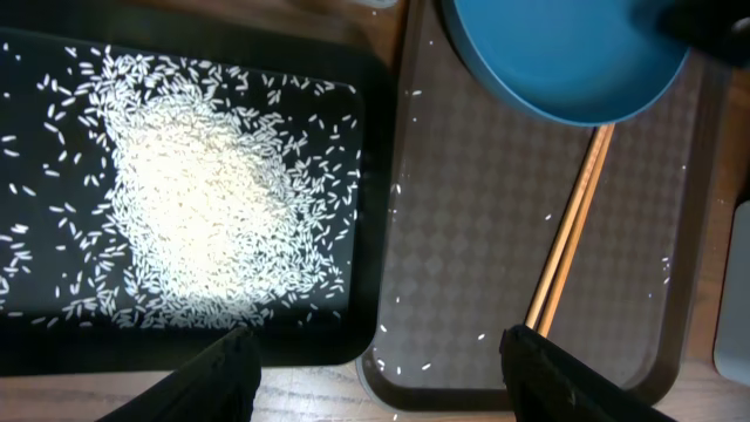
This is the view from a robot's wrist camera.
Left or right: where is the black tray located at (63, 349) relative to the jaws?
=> Left
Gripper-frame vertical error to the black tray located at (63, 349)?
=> Down by 0.086 metres
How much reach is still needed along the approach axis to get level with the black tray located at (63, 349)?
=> Approx. 0.080 metres
